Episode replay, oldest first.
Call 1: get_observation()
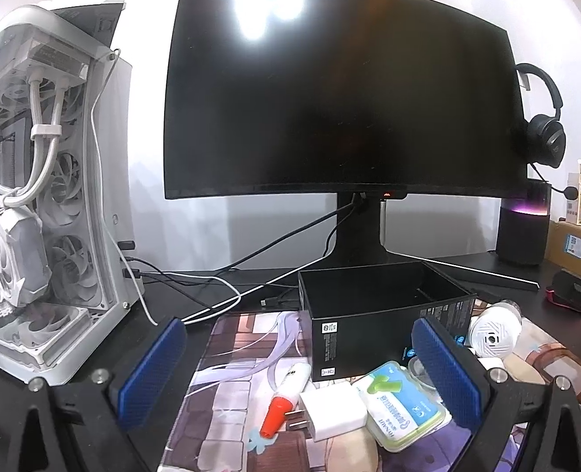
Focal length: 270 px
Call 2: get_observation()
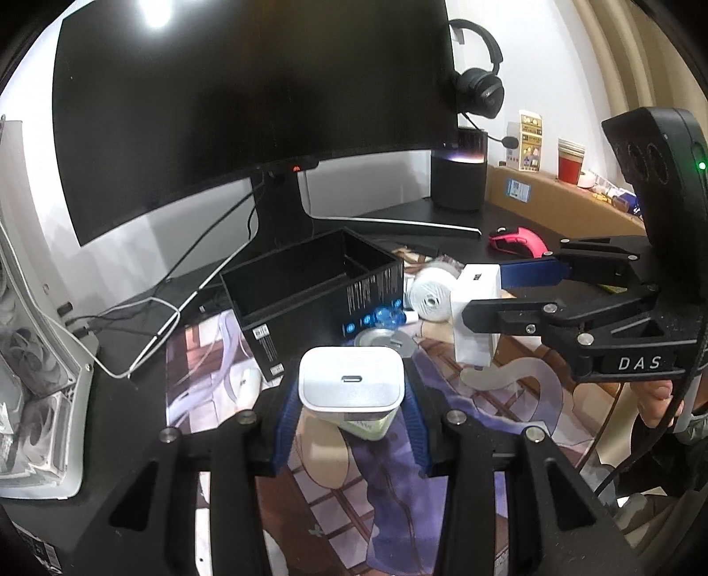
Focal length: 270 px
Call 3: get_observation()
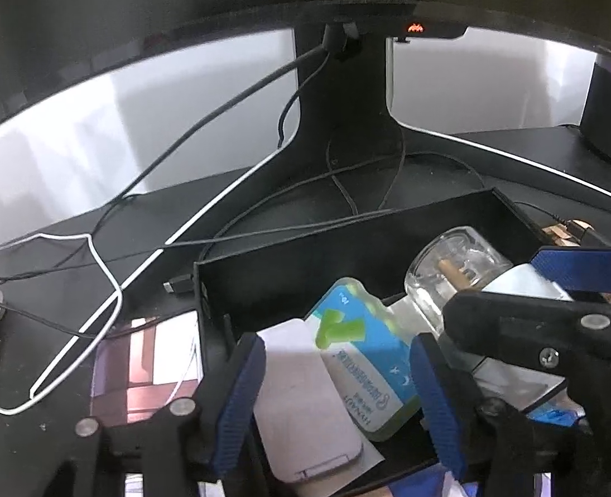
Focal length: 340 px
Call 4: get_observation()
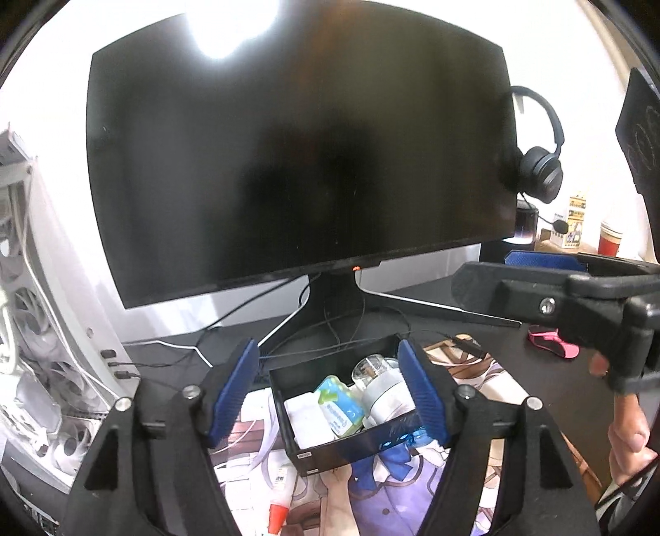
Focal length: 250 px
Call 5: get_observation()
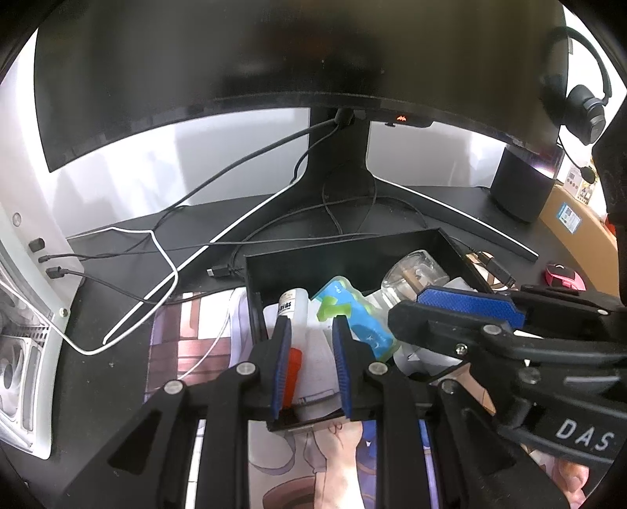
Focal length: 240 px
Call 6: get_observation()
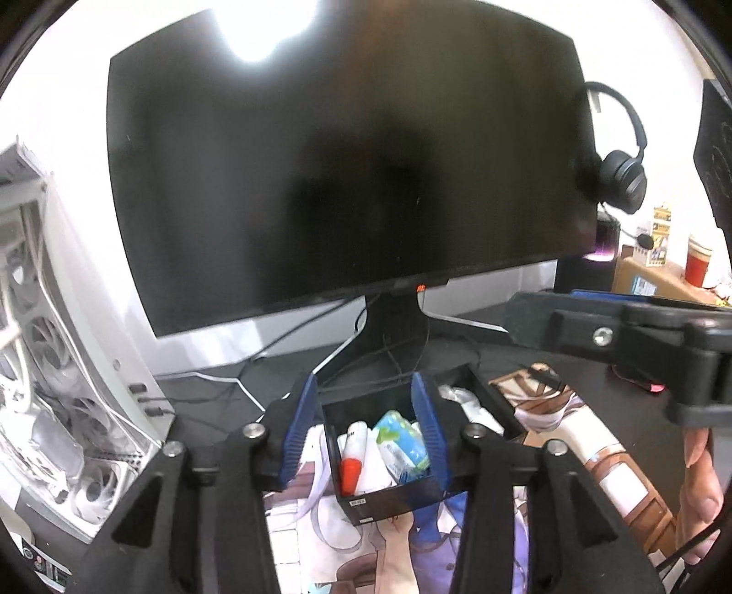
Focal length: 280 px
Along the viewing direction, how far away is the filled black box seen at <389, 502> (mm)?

196

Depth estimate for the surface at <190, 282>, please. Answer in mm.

244

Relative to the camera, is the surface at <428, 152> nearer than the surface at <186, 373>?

yes

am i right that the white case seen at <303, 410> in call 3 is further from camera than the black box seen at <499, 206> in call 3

no

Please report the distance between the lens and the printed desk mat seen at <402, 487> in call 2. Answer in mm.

162

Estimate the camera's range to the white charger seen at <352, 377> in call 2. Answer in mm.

107

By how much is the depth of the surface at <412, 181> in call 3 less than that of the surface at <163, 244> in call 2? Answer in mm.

222

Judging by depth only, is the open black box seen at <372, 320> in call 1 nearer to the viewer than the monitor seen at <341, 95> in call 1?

yes

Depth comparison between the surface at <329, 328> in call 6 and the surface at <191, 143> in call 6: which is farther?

surface at <329, 328> in call 6

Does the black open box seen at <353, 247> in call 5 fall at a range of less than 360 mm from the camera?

yes

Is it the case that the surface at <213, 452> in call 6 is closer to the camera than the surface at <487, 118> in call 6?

yes

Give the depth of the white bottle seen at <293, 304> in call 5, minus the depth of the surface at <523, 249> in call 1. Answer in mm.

-272

